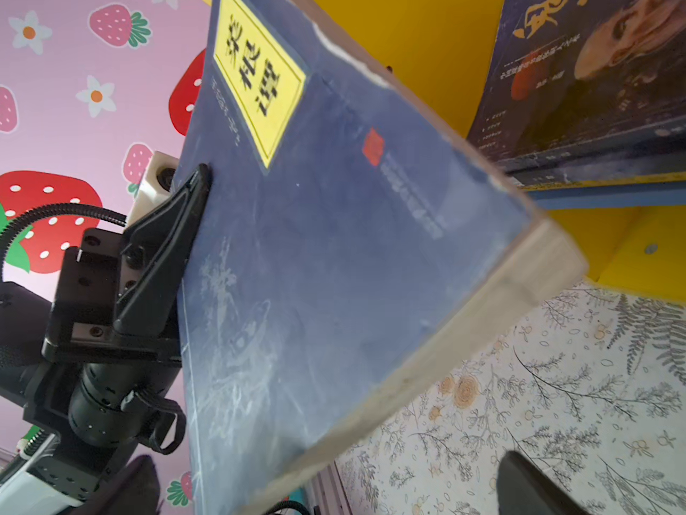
<question>Someone wants to drag the navy book at x=374, y=250 to the dark portrait book at x=640, y=50. Do they drag it right or left in the picture?</question>
<answer>right</answer>
<question>Toward the yellow label at x=264, y=77: must the dark portrait book at x=640, y=50 shift left or right in the frame?</question>
<answer>left</answer>
<question>The navy book at x=374, y=250 stays put; to reach it, must the dark portrait book at x=640, y=50 move farther from the camera or closer to it?</question>
<answer>closer</answer>
